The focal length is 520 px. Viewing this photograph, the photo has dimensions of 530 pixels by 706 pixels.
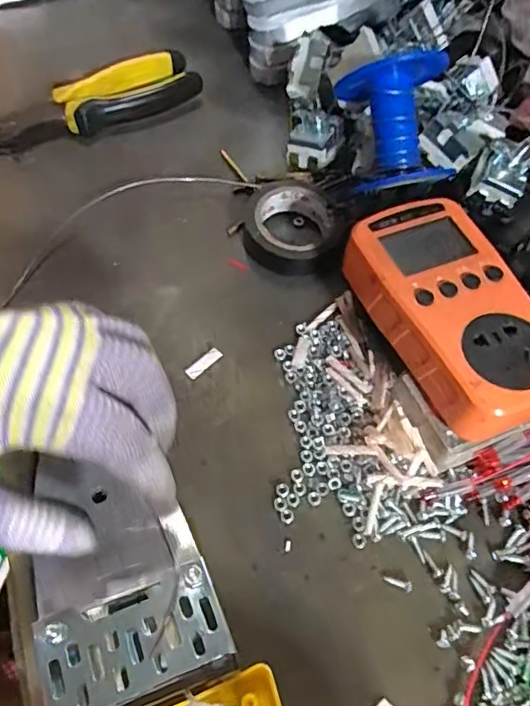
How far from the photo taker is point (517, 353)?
244 millimetres

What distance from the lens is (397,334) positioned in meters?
0.266

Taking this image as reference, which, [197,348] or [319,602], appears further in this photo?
[197,348]

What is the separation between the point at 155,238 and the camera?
1.153 feet

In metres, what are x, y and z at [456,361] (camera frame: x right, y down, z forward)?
(0.087, 0.005, 0.238)

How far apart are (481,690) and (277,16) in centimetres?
45.9

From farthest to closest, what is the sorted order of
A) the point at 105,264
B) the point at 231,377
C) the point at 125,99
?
the point at 125,99
the point at 105,264
the point at 231,377

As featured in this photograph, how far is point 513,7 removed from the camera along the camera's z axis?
1.336 ft

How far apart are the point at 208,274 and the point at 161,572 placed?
0.624 ft

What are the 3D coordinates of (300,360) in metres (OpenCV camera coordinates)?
(0.021, 0.006, 0.310)

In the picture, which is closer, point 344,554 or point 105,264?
point 344,554

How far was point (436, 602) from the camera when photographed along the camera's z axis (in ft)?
0.795

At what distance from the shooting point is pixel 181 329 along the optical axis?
0.321 m

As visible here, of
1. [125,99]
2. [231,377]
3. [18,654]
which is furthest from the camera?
[125,99]

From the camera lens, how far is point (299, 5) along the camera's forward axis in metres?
0.418

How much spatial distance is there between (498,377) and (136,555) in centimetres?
18.1

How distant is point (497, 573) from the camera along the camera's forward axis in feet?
0.824

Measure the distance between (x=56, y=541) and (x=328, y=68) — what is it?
351 millimetres

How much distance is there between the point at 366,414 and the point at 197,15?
1.349 ft

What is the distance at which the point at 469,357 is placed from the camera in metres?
0.238

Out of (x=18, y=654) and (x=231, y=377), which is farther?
(x=231, y=377)

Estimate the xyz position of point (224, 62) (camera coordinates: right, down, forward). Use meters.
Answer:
(-0.034, -0.237, 0.464)

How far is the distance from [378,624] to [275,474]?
0.089 metres
